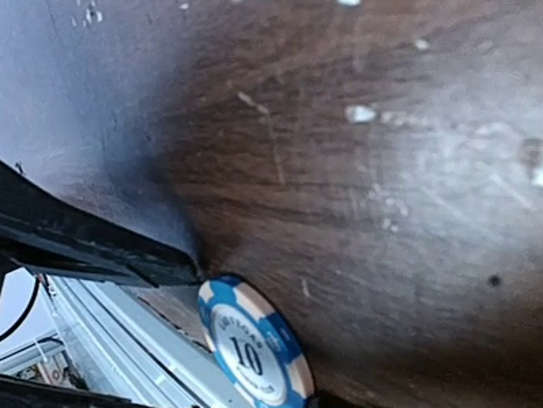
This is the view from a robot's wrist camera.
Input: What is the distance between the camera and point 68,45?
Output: 13.5 centimetres.
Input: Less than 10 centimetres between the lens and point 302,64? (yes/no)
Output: Yes.
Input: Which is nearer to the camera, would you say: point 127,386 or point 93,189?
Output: Point 93,189.
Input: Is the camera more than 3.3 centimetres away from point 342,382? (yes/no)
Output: Yes.
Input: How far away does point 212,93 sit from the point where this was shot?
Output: 8.0 centimetres.
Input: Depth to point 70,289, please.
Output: 34.8 centimetres.
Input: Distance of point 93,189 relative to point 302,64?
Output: 13.4 centimetres.
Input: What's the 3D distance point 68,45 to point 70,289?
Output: 26.4 centimetres.
